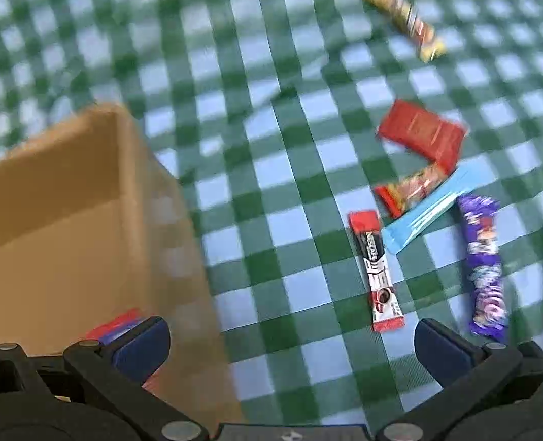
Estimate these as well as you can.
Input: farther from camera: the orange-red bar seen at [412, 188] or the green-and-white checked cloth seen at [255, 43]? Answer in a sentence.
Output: Checking the orange-red bar seen at [412, 188] against the green-and-white checked cloth seen at [255, 43], the farther from the camera turns out to be the green-and-white checked cloth.
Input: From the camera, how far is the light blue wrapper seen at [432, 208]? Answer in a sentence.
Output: The camera depth at the light blue wrapper seen at [432, 208] is 287 millimetres.
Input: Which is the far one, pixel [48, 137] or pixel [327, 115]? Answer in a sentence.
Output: Of pixel [48, 137] and pixel [327, 115], the more distant from the viewpoint is pixel [327, 115].
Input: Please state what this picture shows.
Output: The picture shows several small wrapped items on a checked surface beside an open brown box, with dark gripper fingers visible at the lower edge.
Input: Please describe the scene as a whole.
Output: A green-and-white checked cloth is spread beneath a number of small wrapped items in red, light blue, purple and other colours, most of them towards the right. An open brown box stands on the left with something red and blue partly visible inside it. Two dark gripper fingers extend into view from the bottom of the image.
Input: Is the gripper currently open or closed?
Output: The gripper is open.
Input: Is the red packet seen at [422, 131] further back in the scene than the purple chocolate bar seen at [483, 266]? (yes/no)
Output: yes
